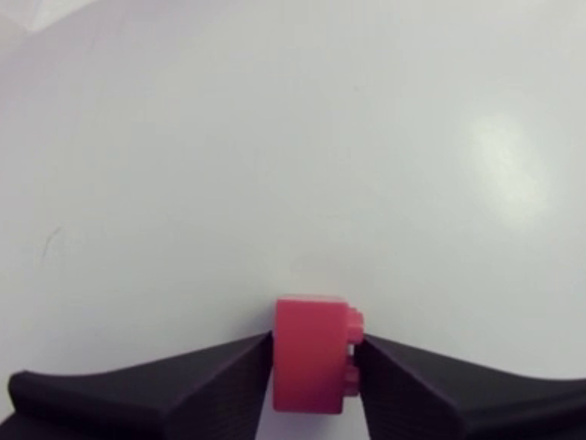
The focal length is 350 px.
- In the real world, how wide is the red duplo brick at (307, 362)?
- around 2.3 cm
- What is the depth value of the red duplo brick at (307, 362)?
- around 9.4 cm
